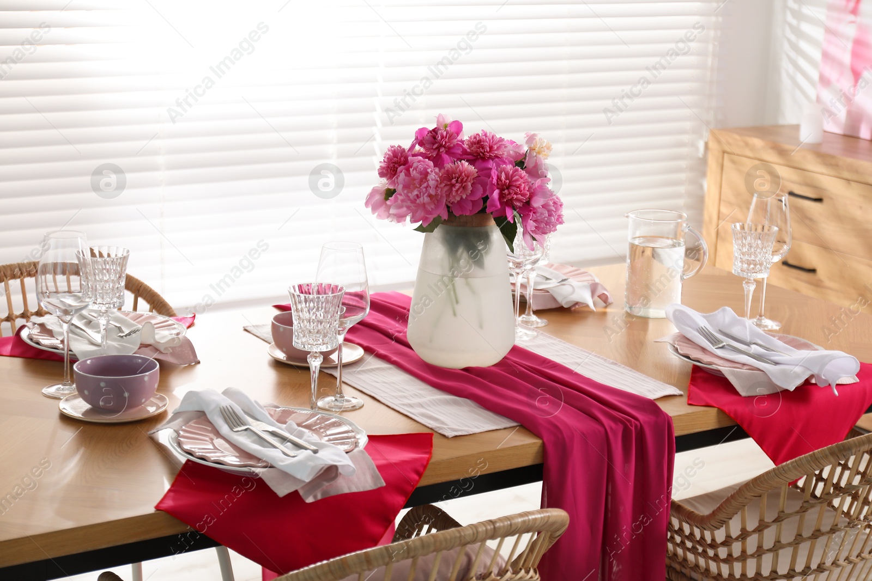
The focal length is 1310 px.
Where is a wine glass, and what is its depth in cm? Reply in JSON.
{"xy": [353, 306], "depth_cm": 186.6}
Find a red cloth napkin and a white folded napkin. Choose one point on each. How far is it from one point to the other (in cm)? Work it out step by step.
Red cloth napkin: pixel (296, 518), depth ≈ 159.0 cm
White folded napkin: pixel (283, 468), depth ≈ 160.8 cm
Gap across the image ≈ 6.0 cm
Depth gap = 160.8 − 159.0 = 1.8 cm
Straight-line distance = √(gap across the image² + depth gap²) = √(6.0² + 1.8²) = 6.3 cm
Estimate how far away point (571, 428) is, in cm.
178.4
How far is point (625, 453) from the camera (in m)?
1.812
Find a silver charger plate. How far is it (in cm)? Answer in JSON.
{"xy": [247, 470], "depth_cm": 161.3}
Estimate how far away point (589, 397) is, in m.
1.898
